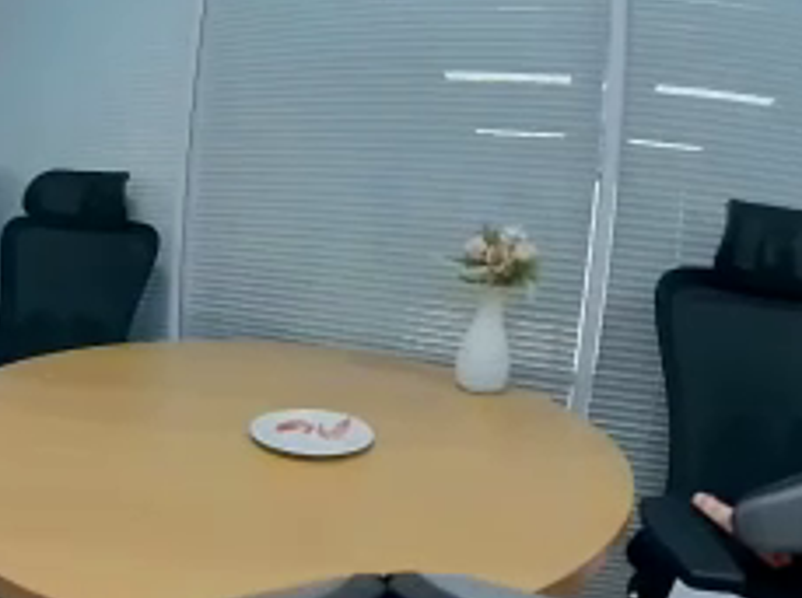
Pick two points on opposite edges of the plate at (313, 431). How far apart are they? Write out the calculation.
True size ≈ 15.2 cm
Edges: (250, 435), (372, 435)
Size in the image = 372 - 250 = 122 px
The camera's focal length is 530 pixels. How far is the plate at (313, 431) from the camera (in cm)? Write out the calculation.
Distance from the camera = focal length · true size / size in the image = 530 · 15.2 / 122 = 66.0 cm
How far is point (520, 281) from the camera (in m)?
0.91
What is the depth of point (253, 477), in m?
0.52
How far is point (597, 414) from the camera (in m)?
1.11
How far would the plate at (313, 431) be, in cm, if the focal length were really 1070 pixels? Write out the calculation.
Distance from the camera = focal length · true size / size in the image = 1070 · 15.2 / 122 = 133.3 cm
